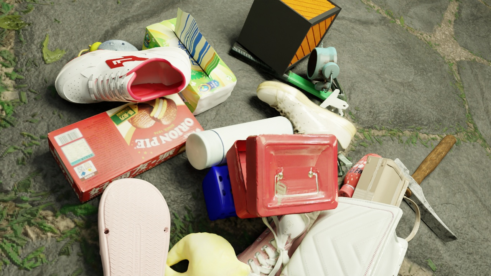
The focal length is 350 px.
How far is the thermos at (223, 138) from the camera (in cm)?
67.6
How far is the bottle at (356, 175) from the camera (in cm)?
77.1
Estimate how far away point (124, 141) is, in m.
0.59
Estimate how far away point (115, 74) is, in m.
0.55
